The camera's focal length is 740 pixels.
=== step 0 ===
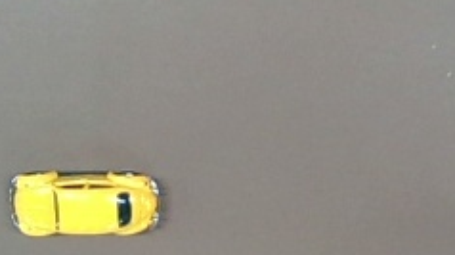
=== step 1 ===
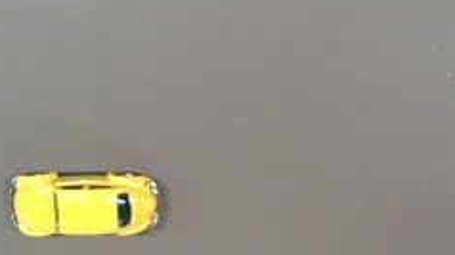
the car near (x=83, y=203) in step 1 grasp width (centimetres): 5
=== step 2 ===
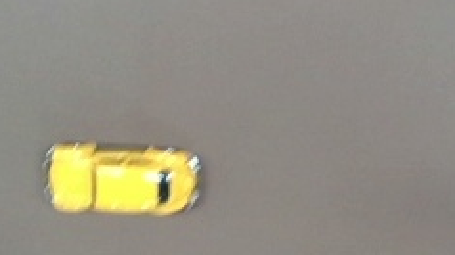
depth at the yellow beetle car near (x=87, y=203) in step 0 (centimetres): 53
